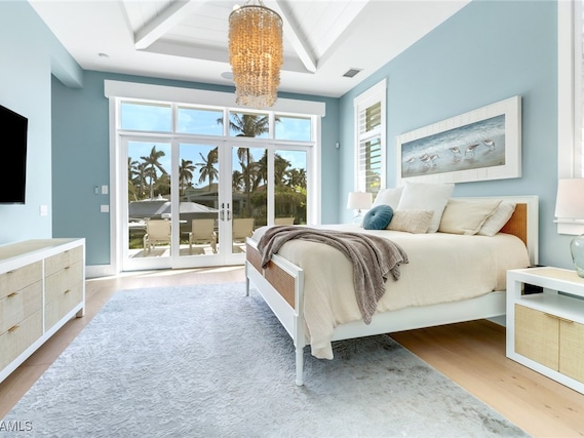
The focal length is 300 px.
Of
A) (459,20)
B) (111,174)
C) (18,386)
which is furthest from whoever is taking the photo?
(111,174)

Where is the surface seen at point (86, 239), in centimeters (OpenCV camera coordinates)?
(-291, 29, 430)

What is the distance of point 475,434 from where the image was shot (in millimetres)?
1367

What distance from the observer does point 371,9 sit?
299 cm

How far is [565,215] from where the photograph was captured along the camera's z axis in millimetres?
1852

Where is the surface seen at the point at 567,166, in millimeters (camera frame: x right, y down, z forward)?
(1972, -376, 2205)

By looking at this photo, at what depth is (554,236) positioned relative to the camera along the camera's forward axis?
2311 millimetres

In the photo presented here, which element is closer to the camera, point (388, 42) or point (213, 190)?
point (388, 42)

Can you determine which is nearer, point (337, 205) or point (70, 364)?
point (70, 364)

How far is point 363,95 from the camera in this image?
4701 millimetres

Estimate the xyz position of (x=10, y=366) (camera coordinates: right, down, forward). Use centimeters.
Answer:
(-160, 84, 171)

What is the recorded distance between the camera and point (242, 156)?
5082 millimetres

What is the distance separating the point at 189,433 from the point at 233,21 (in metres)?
2.94

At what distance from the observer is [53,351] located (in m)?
2.14

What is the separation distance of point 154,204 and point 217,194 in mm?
958

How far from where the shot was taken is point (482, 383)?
1.78m

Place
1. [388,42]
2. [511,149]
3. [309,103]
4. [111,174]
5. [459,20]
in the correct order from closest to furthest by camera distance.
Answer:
[511,149]
[459,20]
[388,42]
[111,174]
[309,103]

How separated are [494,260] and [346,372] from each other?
133 cm

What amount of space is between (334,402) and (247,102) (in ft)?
8.43

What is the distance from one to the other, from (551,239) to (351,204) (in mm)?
2347

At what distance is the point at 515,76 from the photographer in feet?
8.44

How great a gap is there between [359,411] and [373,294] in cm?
61

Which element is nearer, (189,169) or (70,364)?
(70,364)
